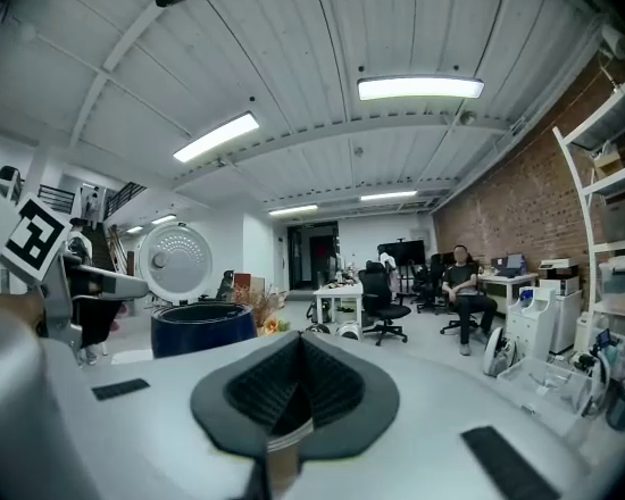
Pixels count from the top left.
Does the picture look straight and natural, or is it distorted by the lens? It is distorted, with a strong fisheye-style curve and dark corners.
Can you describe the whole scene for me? This is a wide view of a large indoor workspace with desks, black office chairs and a seated person in dark clothes. A dark blue round container and a big white round panel are on the left, with shelves and equipment on the right. Part of the gripper, with dark ribbed pads, fills the foreground.
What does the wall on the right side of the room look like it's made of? It looks like brown brick.
How far from the camera would you say the point at column 202, row 327 is? Answer in a sentence. From where the picture was taken, the point at column 202, row 327 is about 0.9 ft away.
Under 26 ft from the camera, the spot at pixel column 273, row 198? Answer yes or no. Yes.
